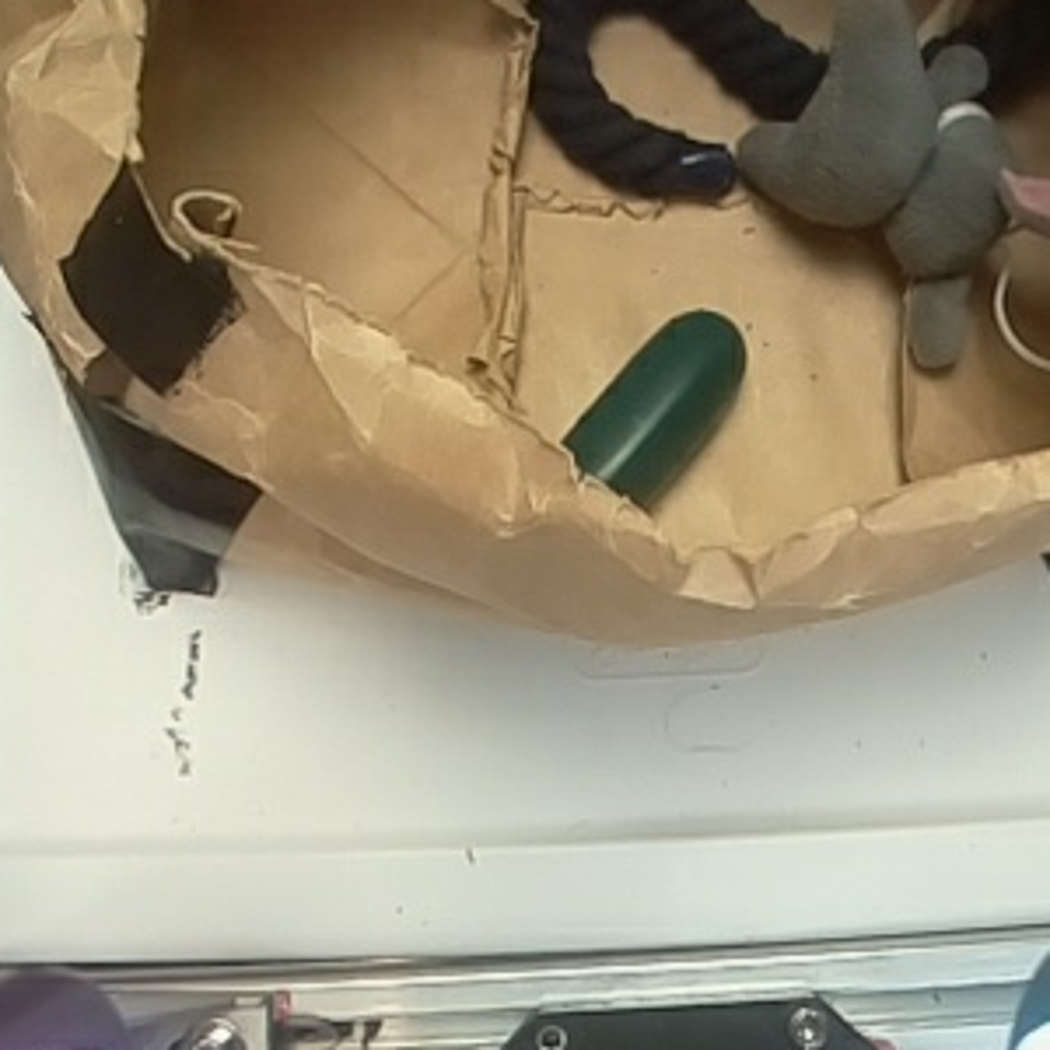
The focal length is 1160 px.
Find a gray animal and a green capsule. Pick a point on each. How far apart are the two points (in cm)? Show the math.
Gray animal: pixel (890, 148), depth ≈ 25.8 cm
Green capsule: pixel (659, 407), depth ≈ 27.6 cm
Gap in the image plane ≈ 7.5 cm
Depth gap = 27.6 - 25.8 = 1.8 cm
Distance = √(gap in the image plane² + depth gap²) = √(7.5² + 1.8²) = 7.7 cm
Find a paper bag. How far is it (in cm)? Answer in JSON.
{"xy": [523, 533], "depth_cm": 16.4}
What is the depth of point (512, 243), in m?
0.293
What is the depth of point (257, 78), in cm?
29.7
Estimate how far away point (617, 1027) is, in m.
0.269
